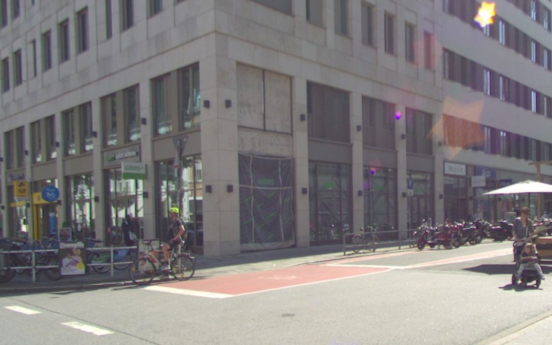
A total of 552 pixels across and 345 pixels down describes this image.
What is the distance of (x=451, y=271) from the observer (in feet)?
44.8

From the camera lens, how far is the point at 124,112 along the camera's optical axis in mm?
27057

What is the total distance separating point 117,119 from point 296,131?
918 cm

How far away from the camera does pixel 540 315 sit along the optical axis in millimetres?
7484

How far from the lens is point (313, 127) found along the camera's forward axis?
25267 mm

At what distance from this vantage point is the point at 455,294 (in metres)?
9.83

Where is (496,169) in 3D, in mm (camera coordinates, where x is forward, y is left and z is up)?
(40063, -17566, 349)

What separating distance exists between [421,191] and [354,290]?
2185 centimetres

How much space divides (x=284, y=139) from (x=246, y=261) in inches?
277

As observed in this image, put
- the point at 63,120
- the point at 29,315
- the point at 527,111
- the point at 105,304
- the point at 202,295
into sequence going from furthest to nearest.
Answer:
the point at 527,111 > the point at 63,120 > the point at 202,295 > the point at 105,304 > the point at 29,315

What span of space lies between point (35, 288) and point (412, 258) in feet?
37.9

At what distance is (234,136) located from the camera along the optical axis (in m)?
21.7

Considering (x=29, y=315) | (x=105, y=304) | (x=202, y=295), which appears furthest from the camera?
(x=202, y=295)

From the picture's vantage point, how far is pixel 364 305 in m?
9.03

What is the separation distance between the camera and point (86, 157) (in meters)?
30.0

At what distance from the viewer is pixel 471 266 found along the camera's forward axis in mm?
14422

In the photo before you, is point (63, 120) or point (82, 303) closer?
point (82, 303)

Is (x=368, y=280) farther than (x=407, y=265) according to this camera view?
No

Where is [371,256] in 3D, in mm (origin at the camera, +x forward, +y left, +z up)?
(20665, -3889, -3284)

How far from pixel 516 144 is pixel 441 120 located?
14188 mm

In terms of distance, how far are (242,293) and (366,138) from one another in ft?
59.2

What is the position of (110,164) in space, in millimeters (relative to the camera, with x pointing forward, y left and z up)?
(27765, 8224, 295)
